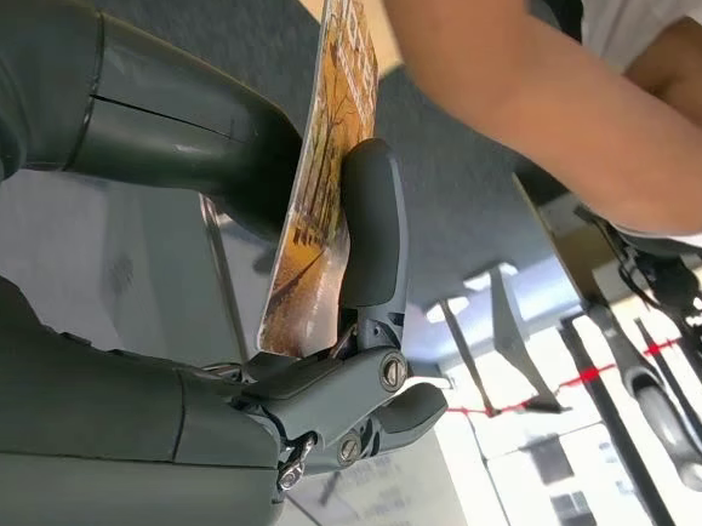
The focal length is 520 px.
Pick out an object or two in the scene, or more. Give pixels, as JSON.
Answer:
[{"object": "ID card", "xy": [321, 163]}]

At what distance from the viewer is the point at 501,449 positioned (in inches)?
187.18

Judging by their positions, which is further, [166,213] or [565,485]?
[565,485]

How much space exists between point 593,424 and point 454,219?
299.2 cm

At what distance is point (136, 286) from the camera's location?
3.591 feet

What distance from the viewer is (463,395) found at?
492.9 centimetres

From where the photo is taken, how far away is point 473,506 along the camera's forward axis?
418.0 centimetres

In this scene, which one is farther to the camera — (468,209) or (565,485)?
(565,485)

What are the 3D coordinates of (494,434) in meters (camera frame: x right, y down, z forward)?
(1.313, 1.580, 4.825)

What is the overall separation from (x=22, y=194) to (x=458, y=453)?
3934 mm

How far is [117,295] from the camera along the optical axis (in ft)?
3.722

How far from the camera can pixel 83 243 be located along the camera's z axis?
1790 mm

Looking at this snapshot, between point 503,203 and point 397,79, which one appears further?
point 503,203

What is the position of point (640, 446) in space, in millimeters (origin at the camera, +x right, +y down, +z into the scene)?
(2422, 1538, 4400)

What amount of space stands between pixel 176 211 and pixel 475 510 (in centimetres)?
386.9

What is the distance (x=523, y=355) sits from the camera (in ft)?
10.171

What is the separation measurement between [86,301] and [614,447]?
428.4cm

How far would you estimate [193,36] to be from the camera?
1.224 meters
